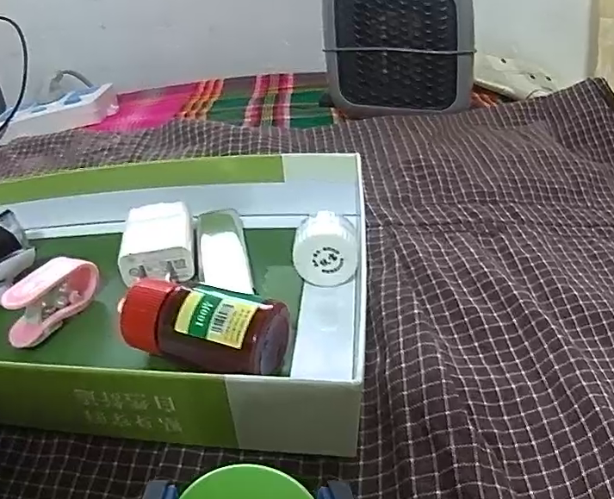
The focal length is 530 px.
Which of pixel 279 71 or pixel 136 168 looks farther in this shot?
pixel 279 71

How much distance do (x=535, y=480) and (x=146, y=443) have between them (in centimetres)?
13.0

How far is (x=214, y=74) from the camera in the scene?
0.626m

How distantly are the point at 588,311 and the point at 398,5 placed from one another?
269mm

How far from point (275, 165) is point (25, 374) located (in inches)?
6.19

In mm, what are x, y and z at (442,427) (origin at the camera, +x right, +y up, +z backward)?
(41, -51, -149)

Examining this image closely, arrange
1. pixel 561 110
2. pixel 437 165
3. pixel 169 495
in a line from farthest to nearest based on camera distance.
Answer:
pixel 561 110 > pixel 437 165 > pixel 169 495

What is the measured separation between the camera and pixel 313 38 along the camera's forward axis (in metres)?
0.589

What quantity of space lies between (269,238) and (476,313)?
103 mm

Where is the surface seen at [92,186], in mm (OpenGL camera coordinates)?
(-115, 38, -272)

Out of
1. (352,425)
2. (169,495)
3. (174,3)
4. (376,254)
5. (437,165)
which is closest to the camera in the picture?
(169,495)

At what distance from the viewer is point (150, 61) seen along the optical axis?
0.626 m

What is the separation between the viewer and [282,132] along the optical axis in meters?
0.369

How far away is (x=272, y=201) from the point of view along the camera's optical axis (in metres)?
0.270

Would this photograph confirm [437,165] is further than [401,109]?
No

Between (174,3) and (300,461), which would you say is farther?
(174,3)

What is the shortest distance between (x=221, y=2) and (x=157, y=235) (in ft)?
1.502

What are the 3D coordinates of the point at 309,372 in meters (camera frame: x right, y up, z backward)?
(0.001, -0.044, -0.186)

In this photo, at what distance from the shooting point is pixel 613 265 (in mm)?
243

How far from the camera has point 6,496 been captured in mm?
144

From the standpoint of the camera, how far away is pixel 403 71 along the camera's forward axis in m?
0.395

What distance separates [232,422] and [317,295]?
0.270ft

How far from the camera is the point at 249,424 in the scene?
150mm
